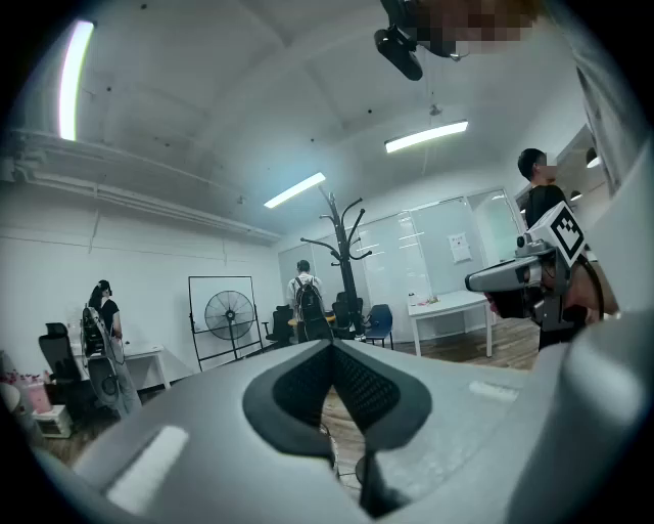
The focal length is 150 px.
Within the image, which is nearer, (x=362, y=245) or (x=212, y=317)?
(x=212, y=317)

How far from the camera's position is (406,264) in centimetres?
259.6

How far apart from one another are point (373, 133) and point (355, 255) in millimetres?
2268

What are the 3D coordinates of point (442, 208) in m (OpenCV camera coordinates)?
(2.052, -1.007, 2.304)

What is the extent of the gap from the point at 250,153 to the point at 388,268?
3.294 metres

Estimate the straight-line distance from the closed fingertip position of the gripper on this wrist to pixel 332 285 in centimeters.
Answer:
315.1

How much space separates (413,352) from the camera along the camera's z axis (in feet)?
6.714

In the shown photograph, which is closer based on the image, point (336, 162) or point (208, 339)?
point (208, 339)

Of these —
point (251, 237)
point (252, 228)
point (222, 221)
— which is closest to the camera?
point (222, 221)

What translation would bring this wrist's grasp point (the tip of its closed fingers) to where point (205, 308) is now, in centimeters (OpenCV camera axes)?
(-189.1, 62.7, 183.6)

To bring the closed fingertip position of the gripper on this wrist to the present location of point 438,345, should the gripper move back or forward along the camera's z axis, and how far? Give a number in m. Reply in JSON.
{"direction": "forward", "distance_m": 1.862}

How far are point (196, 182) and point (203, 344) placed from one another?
9.583 feet

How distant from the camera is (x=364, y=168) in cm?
287.5

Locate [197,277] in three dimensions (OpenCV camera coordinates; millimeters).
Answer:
(-2151, 224, 2076)

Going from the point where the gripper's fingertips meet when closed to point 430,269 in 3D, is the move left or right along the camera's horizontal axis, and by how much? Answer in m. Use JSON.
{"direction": "right", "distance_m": 1.764}

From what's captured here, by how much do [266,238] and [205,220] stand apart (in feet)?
6.220

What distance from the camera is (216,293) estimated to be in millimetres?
2296

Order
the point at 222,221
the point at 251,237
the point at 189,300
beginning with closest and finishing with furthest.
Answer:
the point at 189,300 < the point at 222,221 < the point at 251,237

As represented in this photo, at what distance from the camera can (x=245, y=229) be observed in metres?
2.981

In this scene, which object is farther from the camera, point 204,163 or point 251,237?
point 251,237

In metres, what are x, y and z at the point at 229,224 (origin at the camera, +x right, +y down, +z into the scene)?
(-1.906, -0.762, 2.608)

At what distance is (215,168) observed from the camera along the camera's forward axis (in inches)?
89.08

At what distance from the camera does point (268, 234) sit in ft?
11.513

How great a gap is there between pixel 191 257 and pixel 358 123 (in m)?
3.695

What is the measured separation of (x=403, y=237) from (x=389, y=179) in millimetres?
1230

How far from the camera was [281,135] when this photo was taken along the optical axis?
2046 mm

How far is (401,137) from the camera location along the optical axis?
59.01 inches
